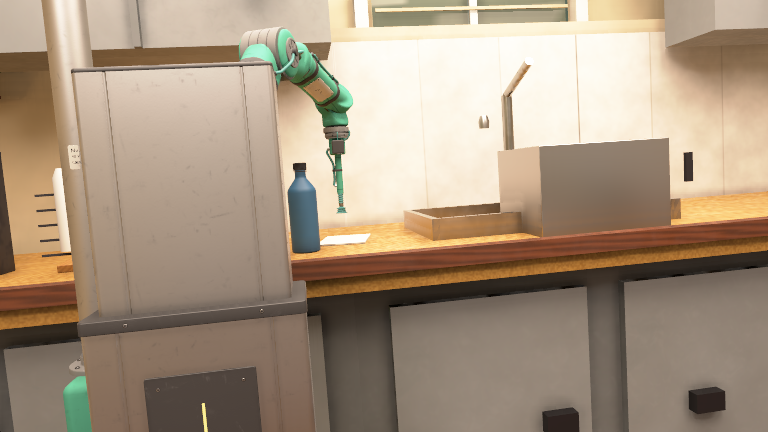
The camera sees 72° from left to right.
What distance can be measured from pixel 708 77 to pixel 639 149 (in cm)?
106.1

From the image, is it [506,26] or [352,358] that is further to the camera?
[506,26]

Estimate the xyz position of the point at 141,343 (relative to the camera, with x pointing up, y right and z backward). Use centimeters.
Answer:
(-14.3, -27.1, -59.3)

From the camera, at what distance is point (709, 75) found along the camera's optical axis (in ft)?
6.736

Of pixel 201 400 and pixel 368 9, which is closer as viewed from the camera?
pixel 201 400

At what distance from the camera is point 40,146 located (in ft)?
6.227

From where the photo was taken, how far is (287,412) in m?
0.624

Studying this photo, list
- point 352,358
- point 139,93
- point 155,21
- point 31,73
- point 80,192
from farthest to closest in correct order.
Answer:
point 31,73
point 155,21
point 352,358
point 80,192
point 139,93

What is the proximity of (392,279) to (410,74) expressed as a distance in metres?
0.970

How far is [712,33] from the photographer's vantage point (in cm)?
178.0

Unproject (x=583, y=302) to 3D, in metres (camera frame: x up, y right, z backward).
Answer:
(-0.212, 0.490, -1.302)

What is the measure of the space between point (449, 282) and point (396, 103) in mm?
897

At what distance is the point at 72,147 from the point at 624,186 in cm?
116.0

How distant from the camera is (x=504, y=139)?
1.700 meters

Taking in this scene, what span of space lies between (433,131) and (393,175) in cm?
21.4

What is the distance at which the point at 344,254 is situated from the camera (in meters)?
1.227

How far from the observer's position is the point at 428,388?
1256 millimetres

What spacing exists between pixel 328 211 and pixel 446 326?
2.473 feet

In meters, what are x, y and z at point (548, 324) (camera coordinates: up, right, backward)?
(-0.264, 0.401, -1.291)

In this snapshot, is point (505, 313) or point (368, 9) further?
point (368, 9)

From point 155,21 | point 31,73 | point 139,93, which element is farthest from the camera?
point 31,73

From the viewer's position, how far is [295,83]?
1228 millimetres

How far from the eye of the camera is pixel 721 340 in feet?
4.492
